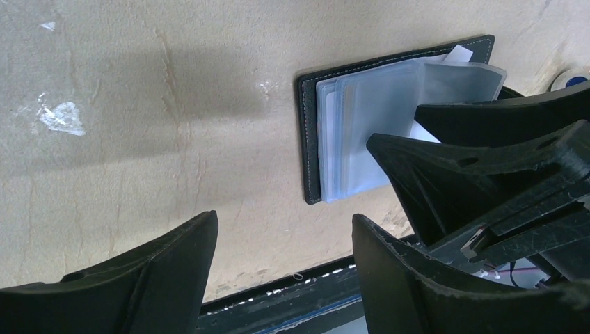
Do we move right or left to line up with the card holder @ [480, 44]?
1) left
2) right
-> 2
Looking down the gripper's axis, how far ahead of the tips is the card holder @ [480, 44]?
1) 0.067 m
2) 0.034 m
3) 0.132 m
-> 3
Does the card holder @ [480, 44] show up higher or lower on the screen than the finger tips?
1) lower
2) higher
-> 2
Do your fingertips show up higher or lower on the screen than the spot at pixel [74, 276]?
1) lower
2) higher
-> 2
